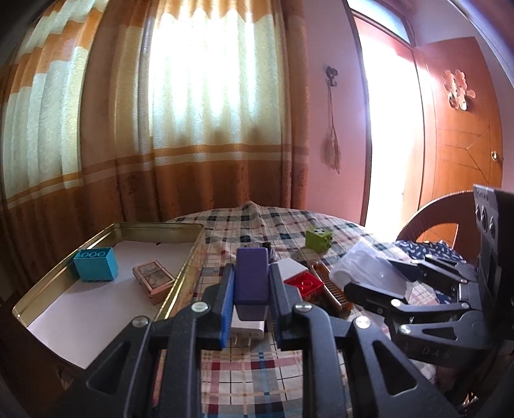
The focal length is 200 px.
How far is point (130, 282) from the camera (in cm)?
22.8
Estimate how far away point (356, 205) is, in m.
1.059
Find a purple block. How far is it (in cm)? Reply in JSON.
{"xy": [252, 283], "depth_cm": 10.4}
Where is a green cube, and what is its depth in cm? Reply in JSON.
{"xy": [318, 238], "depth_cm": 32.6}
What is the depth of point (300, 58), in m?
0.590
